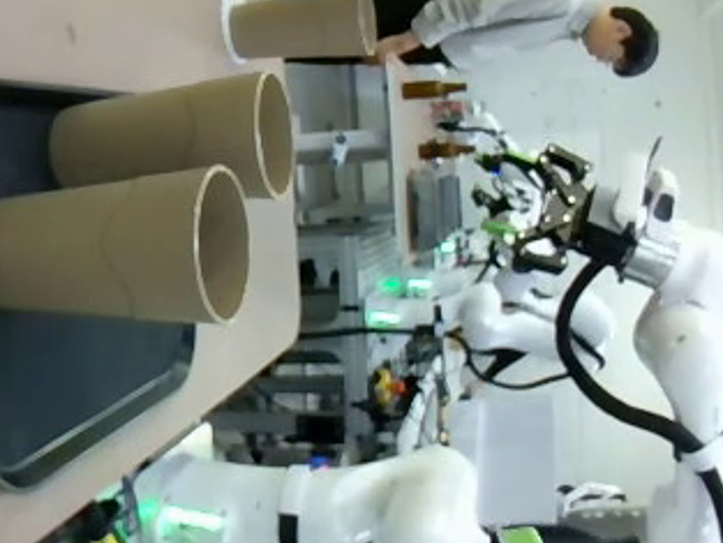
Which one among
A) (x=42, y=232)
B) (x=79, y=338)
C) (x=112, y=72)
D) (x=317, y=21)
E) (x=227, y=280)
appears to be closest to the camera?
(x=42, y=232)

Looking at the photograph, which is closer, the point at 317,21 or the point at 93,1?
the point at 93,1

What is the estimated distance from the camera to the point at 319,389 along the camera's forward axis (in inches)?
106.68

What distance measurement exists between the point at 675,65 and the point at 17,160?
474.2 centimetres

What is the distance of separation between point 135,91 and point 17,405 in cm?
31.2

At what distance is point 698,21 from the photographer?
4.54 metres

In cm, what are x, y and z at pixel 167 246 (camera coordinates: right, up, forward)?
(-9.7, 1.3, 40.9)

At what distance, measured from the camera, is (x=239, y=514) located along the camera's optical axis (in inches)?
39.61

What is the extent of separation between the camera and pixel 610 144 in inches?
188.47

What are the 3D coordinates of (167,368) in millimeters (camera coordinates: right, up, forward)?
(-175, -88, 738)

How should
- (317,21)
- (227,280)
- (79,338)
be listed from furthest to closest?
(317,21) > (79,338) > (227,280)

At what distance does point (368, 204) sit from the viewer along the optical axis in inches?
125.60

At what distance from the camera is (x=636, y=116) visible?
472.6 centimetres

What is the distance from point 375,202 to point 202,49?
2351 mm

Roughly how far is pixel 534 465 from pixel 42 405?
7.617 feet

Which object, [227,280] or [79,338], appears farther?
[79,338]

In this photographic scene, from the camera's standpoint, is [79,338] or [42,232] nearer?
[42,232]

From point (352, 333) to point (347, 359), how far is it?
98 mm

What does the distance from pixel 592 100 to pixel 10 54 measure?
460.8 centimetres

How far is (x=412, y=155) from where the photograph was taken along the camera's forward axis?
2.54 m

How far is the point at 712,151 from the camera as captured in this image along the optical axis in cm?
468.8

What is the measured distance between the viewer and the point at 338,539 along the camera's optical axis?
1.02m

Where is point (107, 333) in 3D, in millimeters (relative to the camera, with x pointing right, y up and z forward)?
(-200, -49, 635)
